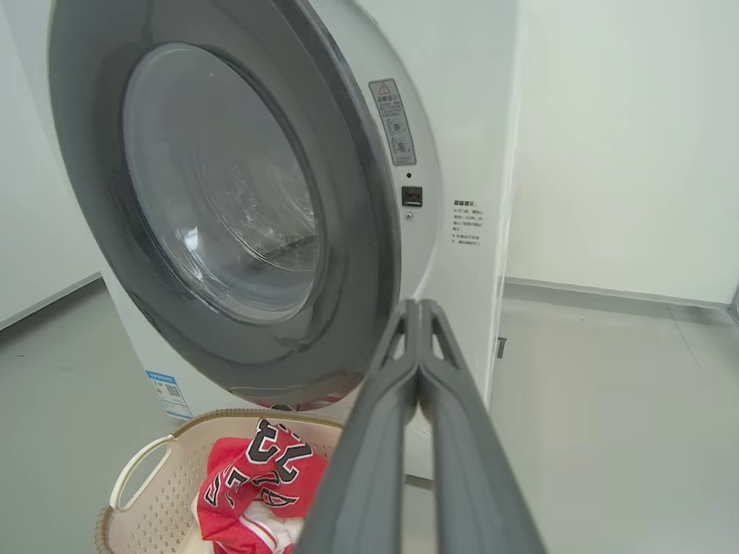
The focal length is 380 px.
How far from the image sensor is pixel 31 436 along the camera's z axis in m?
0.731

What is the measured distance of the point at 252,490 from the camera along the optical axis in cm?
45.0

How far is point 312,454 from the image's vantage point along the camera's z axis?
0.479 meters

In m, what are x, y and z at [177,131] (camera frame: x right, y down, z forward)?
(-0.221, -0.168, 0.453)

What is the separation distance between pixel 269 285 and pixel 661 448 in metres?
0.674

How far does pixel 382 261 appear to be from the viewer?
0.947ft

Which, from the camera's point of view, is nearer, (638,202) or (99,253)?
(99,253)

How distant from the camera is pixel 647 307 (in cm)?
94.4

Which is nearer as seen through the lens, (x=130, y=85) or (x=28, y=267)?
(x=130, y=85)

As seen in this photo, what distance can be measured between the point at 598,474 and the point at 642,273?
55.0cm

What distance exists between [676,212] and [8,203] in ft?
4.878

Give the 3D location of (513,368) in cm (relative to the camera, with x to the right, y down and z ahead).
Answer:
(30.5, 19.7, 78.6)

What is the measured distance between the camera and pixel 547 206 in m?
0.889

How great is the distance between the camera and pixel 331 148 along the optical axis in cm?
27.7

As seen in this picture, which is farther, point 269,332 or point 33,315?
point 33,315

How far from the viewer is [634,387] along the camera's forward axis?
70.8 centimetres

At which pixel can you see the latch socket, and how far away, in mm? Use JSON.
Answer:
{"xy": [412, 195], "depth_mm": 369}

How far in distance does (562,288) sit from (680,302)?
280mm
